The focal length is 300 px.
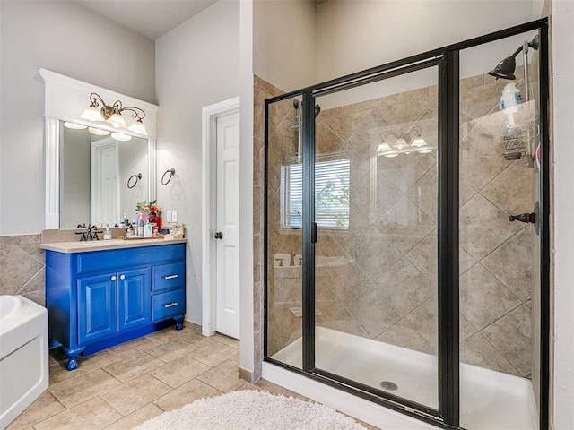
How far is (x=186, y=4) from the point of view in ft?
9.22

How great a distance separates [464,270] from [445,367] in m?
0.70

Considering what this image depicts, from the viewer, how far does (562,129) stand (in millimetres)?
1058

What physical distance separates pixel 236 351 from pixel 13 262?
1904 millimetres

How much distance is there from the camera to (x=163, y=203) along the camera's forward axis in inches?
128

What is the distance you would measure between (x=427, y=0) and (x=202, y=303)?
3155 millimetres

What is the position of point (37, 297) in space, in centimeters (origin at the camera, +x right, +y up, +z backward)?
(-207, -69, -245)

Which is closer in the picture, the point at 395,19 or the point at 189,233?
the point at 395,19

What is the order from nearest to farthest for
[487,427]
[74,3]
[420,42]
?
[487,427], [420,42], [74,3]

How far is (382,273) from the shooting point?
2.34 metres

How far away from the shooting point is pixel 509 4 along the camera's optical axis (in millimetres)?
1877

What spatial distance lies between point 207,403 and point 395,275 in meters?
1.55

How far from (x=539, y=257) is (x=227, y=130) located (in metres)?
2.51

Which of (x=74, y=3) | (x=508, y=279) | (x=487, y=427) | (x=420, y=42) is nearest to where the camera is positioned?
(x=487, y=427)

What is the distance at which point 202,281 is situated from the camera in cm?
291

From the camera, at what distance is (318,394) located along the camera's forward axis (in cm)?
180

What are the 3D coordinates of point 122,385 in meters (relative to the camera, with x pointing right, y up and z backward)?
(-1.10, -1.14, -1.98)

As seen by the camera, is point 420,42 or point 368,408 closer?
point 368,408

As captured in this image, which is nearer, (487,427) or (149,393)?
(487,427)

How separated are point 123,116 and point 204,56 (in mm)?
1042

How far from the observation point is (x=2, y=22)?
7.61 feet

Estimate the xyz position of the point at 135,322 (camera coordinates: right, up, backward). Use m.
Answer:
(-1.34, -0.96, -2.63)

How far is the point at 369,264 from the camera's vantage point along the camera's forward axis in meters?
2.40
